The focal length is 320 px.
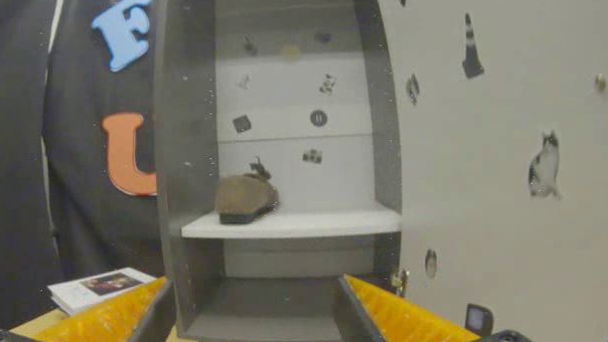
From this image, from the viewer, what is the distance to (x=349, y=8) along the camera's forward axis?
0.698m

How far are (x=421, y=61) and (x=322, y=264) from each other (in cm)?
56.8

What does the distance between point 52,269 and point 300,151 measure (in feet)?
3.367

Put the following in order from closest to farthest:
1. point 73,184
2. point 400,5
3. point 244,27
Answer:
point 400,5 < point 244,27 < point 73,184

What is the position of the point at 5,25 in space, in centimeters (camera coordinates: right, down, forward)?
(-104.9, -60.6, 63.3)

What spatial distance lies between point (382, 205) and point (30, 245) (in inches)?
44.43

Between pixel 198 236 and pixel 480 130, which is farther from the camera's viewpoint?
pixel 198 236

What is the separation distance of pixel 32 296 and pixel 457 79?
134.3cm

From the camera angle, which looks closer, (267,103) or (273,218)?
(273,218)

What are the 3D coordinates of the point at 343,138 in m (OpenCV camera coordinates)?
(0.088, -0.081, 0.707)

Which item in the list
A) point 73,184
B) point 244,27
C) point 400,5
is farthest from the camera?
point 73,184

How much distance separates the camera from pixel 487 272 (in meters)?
0.211

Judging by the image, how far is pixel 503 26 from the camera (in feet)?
0.530

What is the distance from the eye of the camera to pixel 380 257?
66.9cm

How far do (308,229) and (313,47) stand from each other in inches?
19.27

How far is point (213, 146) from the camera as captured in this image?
66.6cm

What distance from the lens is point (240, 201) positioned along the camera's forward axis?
490mm

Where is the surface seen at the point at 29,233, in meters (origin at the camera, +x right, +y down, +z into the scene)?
(-0.931, 0.269, 0.779)

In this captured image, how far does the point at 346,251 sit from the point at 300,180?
21.8 cm

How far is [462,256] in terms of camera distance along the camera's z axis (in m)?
0.259

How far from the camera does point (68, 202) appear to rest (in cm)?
90.6

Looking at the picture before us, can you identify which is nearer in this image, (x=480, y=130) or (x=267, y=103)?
(x=480, y=130)

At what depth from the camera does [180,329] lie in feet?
1.484
